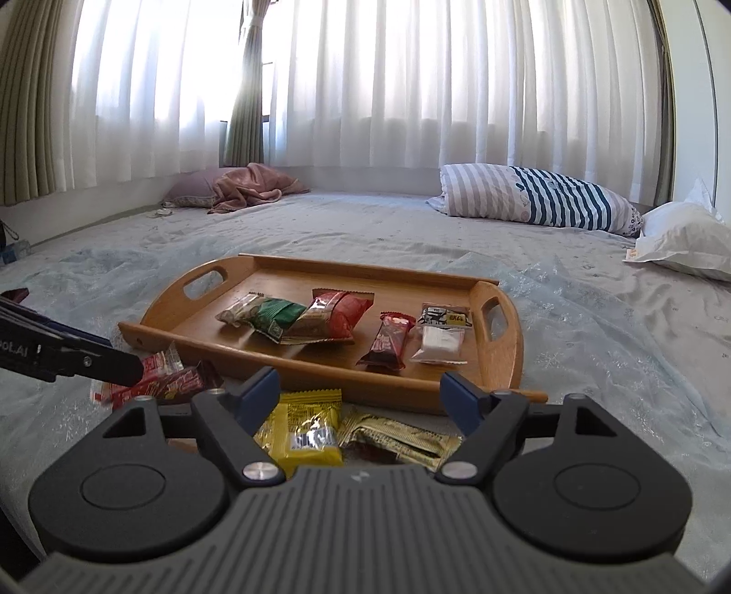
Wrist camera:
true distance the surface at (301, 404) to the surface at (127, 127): 133.0 centimeters.
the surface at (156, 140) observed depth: 114.5 centimeters.
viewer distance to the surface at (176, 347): 26.2 centimeters.
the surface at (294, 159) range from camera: 178.0 centimeters.
